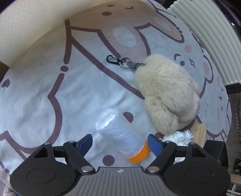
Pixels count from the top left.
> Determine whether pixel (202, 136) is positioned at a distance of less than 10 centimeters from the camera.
Nope.
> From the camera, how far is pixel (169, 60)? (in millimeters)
Approximately 160 millimeters.
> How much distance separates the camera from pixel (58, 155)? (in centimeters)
Approximately 8.4 centimeters.
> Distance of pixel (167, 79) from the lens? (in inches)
Approximately 5.9 inches.
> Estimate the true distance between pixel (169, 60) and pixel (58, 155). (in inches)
Approximately 7.8 inches.
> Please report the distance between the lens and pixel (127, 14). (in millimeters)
Approximately 222 millimeters.
